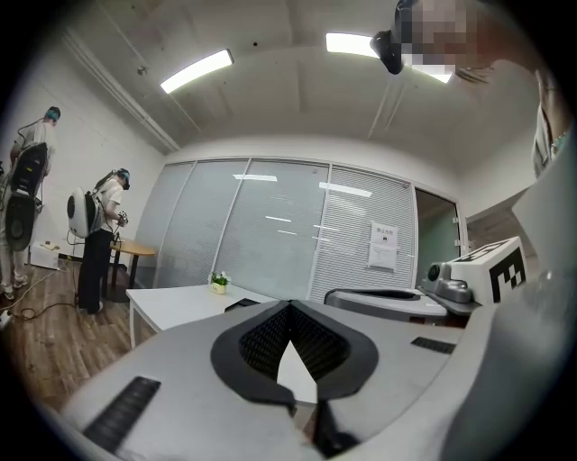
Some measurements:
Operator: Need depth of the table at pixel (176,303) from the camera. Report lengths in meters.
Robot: 0.580 meters
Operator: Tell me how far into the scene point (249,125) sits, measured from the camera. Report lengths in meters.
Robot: 2.139 meters
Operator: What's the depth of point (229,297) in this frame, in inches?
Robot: 38.9 inches
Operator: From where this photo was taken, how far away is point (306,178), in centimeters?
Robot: 164.4 centimeters
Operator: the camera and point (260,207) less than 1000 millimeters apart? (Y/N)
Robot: N
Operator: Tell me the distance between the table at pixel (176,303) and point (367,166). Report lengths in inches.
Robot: 90.7 inches
